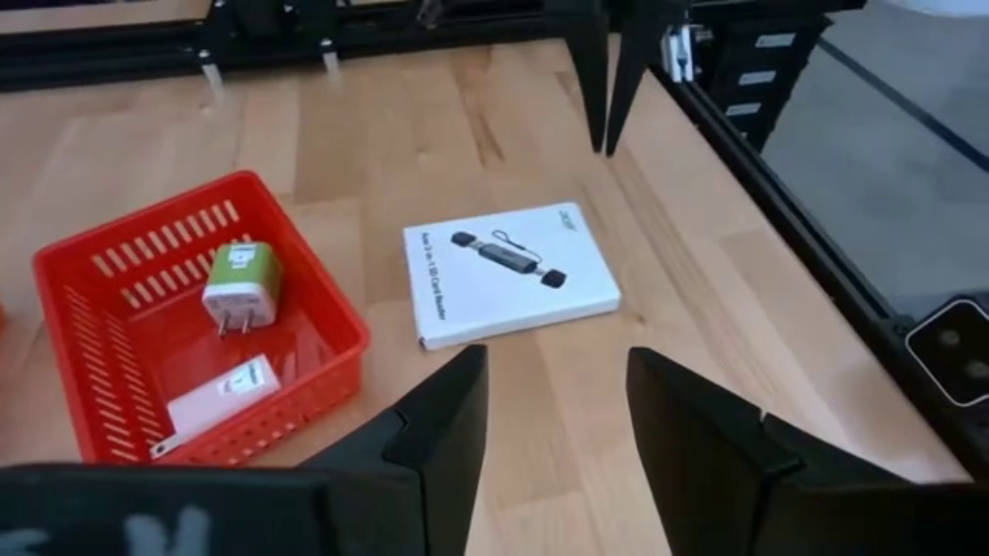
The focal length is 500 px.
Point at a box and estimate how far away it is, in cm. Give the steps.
Position in the image: (502, 275)
Edges: (409, 290), (601, 258)
Span in the image = √((601 − 409)² + (290 − 258)²) = 195 px
True span ≈ 11.8 cm
Depth = focal length × true span ÷ span in the image = 500 × 11.8 ÷ 195 = 30.3 cm
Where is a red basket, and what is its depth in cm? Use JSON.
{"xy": [203, 326], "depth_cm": 28.9}
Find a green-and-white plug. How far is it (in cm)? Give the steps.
Position in the image: (241, 286)
Edges: (241, 243), (241, 329)
Span in the image = 329 − 243 = 86 px
True span ≈ 4.9 cm
Depth = focal length × true span ÷ span in the image = 500 × 4.9 ÷ 86 = 28.5 cm
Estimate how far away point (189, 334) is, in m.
0.285
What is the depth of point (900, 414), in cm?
26.2
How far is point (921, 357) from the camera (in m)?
0.264
